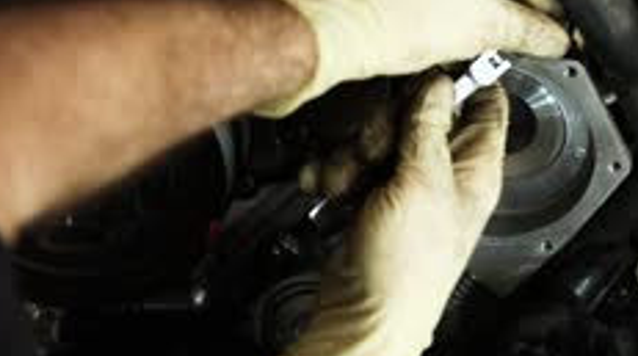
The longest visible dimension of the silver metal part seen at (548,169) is 13.6cm.
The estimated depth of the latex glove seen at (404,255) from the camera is 112.2cm.
